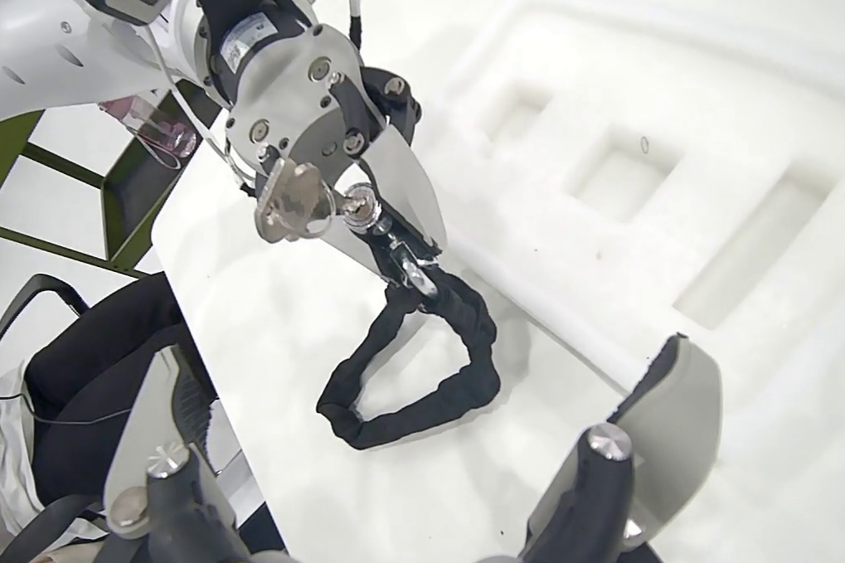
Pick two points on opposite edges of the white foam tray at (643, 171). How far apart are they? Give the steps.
Actual span ≈ 21.1 cm
Opposite edges: (555, 332), (780, 39)
Span in the image = √((780 − 555)² + (332 − 39)²) = 369 px
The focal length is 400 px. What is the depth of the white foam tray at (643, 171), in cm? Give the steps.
Depth = focal length × actual span / span in the image = 400 × 21.1 / 369 = 22.9 cm
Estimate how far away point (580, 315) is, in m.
0.235
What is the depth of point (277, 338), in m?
0.423
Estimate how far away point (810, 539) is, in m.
0.184
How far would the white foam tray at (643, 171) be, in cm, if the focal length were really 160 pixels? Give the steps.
Depth = focal length × actual span / span in the image = 160 × 21.1 / 369 = 9.1 cm
